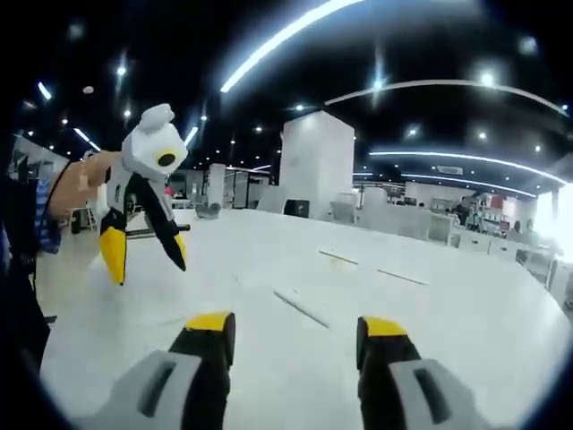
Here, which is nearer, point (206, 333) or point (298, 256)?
point (206, 333)

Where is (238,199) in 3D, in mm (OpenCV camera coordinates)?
(-1372, -680, 4689)

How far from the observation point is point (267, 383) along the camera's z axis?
0.10 m

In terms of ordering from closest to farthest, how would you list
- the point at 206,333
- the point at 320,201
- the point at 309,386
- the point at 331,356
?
the point at 206,333, the point at 309,386, the point at 331,356, the point at 320,201

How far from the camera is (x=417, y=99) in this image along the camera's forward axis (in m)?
2.04

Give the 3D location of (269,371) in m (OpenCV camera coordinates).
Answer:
(-0.017, 0.112, 0.114)

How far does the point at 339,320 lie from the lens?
7.31 inches

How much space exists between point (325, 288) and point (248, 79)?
306.5 cm

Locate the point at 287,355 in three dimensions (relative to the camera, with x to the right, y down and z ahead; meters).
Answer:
(-0.004, 0.110, 0.134)

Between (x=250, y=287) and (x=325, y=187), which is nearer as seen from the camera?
(x=250, y=287)

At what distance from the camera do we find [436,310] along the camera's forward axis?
0.590 ft

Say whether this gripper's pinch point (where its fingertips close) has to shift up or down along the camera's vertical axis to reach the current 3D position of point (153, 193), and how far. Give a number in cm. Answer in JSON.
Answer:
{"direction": "up", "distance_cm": 9.8}

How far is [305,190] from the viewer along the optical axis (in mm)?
2851

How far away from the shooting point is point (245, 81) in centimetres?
219.8

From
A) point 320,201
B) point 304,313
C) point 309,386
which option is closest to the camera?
point 309,386

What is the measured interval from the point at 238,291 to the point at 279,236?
13.37 inches

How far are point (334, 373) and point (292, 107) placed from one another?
3.61 meters

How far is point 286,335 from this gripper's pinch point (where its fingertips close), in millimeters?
62

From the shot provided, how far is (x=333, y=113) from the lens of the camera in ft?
9.87

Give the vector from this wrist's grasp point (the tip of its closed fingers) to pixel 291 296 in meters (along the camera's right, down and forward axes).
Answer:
(-0.012, 0.037, 0.106)

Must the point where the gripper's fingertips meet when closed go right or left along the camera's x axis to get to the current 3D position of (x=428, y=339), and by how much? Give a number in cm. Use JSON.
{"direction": "right", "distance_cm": 13.2}

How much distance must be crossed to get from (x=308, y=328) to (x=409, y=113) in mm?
3772

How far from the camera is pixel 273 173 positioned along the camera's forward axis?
4.43 m

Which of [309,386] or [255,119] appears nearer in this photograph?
[309,386]

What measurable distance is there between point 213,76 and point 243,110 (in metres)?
1.08

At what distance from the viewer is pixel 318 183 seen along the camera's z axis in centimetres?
269.6

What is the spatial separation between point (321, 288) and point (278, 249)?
0.19m
